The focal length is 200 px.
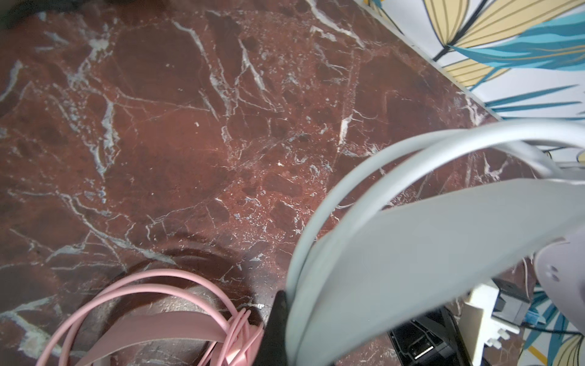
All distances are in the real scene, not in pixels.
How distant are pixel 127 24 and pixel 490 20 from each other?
1.467ft

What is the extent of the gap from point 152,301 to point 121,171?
5.09 inches

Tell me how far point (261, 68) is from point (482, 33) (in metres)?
0.334

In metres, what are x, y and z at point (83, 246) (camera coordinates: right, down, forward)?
(-0.197, 0.056, 0.193)

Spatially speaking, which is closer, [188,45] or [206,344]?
[188,45]

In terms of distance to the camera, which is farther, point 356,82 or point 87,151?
point 356,82

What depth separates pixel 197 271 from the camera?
0.230 metres

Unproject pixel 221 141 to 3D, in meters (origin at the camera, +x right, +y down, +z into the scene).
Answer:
(-0.080, -0.044, 0.231)

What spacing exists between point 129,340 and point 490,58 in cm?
57.9

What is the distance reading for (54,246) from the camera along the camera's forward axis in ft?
0.609

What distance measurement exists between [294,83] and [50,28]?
8.96 inches

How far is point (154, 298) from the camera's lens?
8.51 inches

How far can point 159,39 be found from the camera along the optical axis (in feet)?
0.675

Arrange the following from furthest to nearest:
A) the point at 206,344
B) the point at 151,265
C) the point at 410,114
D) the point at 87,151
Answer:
the point at 410,114
the point at 206,344
the point at 151,265
the point at 87,151

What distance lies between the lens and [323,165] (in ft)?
0.916

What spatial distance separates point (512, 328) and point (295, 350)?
0.914 feet

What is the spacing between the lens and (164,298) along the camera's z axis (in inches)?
8.64

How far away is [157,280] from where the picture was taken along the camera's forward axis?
216mm

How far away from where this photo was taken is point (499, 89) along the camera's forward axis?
0.389 meters

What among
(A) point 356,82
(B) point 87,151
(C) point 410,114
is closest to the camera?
(B) point 87,151

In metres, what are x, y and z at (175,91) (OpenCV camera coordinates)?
(-0.122, -0.089, 0.213)

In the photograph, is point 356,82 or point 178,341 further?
point 356,82

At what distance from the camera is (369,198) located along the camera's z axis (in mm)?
62
